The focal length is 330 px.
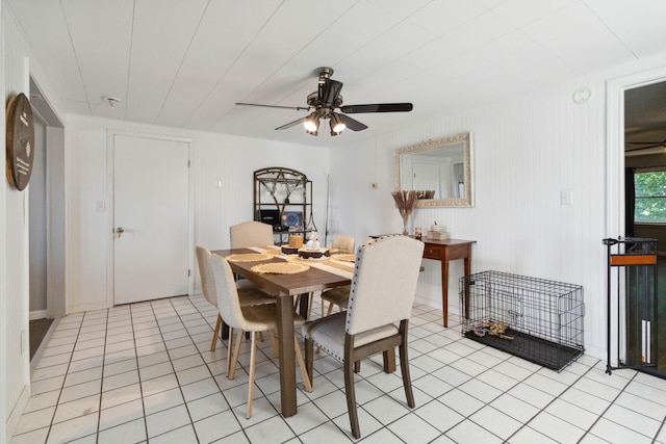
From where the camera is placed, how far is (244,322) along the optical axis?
1.84 meters

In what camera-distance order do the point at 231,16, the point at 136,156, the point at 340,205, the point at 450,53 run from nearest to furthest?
the point at 231,16
the point at 450,53
the point at 136,156
the point at 340,205

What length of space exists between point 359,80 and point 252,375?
2.23m

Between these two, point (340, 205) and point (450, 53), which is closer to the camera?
point (450, 53)

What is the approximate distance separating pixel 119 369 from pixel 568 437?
276 cm

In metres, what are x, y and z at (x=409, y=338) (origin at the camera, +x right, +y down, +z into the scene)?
(0.66, 1.01, 2.82)

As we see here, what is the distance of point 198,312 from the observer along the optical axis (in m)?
3.56

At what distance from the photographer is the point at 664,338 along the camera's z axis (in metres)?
2.76

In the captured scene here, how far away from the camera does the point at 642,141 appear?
468cm

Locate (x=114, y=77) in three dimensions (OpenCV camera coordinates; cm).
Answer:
(-171, -114, 256)

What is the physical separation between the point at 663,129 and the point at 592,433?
4293 mm

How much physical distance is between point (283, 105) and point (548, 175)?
246cm

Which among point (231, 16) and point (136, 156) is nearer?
point (231, 16)

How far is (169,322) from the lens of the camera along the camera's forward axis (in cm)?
323

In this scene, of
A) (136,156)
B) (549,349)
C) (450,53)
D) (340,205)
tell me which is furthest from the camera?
(340,205)

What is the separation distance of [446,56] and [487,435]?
2262 mm

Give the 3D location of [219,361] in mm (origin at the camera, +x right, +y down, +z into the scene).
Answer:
(-844, 1033, 2414)

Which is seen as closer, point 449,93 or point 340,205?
point 449,93

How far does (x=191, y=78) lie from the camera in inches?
102

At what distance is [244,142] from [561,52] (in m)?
3.70

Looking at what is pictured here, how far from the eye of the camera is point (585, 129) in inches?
99.3

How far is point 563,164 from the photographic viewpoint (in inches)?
104

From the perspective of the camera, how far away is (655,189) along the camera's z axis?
5258 millimetres
